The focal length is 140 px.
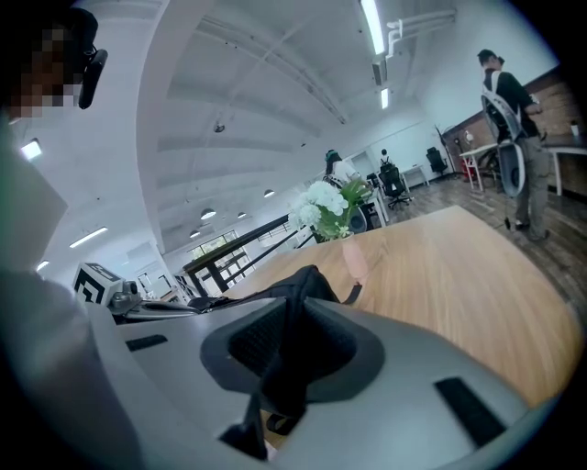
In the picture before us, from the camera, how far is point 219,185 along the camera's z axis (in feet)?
15.76

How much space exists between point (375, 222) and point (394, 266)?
10.104ft

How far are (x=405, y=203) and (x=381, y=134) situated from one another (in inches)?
110.72

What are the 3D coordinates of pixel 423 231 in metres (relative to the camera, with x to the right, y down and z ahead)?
(0.460, 0.003, 0.392)

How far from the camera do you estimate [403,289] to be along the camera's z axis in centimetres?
24.8

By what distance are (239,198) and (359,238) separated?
6067 millimetres

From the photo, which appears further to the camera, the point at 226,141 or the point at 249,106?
the point at 226,141

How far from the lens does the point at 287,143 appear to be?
4.78 meters

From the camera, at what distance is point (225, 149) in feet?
11.11

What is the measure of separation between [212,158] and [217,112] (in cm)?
153.7

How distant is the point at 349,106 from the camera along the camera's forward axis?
3449 millimetres

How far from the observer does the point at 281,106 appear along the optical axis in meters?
2.80

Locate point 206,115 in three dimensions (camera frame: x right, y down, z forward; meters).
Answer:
(-1.833, -2.401, 2.071)

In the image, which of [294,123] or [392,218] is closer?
[392,218]

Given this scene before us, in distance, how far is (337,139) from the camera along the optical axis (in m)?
4.81

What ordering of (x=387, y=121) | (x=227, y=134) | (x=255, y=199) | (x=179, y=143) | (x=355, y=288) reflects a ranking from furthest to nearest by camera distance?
(x=255, y=199), (x=387, y=121), (x=227, y=134), (x=179, y=143), (x=355, y=288)

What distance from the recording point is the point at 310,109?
327.8cm
